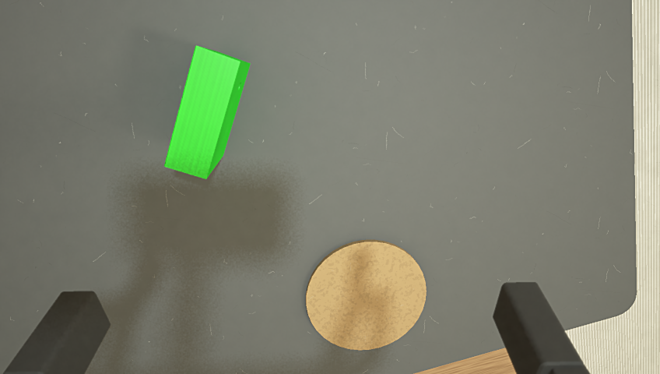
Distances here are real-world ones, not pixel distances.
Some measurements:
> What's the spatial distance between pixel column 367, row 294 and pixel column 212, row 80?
18.8 cm
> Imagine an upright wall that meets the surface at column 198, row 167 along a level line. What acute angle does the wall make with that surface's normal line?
0 deg
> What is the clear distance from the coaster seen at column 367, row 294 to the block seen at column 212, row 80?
10.1 cm
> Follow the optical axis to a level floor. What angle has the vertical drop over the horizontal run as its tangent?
73 deg
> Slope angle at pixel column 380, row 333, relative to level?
0 deg
